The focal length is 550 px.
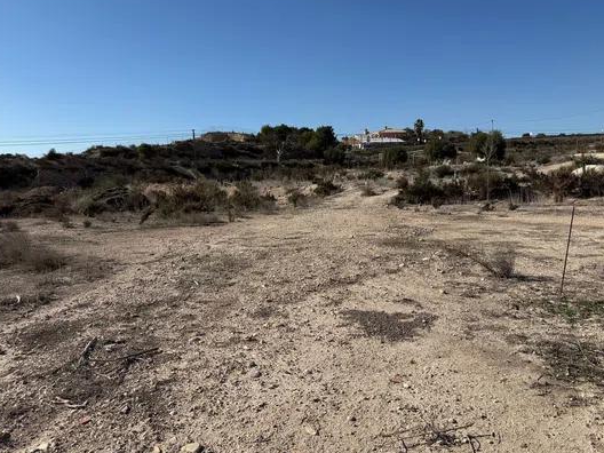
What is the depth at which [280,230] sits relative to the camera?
16.0 meters

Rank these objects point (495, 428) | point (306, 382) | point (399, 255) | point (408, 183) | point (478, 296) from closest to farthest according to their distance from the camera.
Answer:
point (495, 428) < point (306, 382) < point (478, 296) < point (399, 255) < point (408, 183)

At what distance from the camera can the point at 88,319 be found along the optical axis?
22.5ft

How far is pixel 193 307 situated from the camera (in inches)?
293

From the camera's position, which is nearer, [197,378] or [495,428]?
[495,428]

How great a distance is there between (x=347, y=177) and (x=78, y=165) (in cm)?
2325

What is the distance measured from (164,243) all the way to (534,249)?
339 inches

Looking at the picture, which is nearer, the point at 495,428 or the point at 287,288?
the point at 495,428

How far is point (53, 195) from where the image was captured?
25007mm

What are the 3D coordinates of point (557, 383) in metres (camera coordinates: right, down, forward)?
(2.16, 1.33, 4.73)

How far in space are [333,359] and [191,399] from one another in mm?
1491

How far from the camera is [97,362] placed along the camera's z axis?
17.7 feet

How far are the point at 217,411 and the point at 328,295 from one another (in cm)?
370

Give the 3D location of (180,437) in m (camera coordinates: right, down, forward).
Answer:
(-0.88, 1.52, 3.99)

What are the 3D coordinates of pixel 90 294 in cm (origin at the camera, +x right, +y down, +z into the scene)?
(-317, 102, 828)

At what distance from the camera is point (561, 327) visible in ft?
20.4

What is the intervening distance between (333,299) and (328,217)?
11470mm

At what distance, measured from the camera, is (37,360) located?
5.47 meters

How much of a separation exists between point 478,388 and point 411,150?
71.1 metres

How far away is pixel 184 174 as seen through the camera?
4584 centimetres

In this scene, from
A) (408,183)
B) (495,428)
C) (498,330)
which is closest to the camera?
(495,428)

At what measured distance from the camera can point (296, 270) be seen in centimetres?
985

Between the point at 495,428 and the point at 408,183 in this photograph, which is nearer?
the point at 495,428
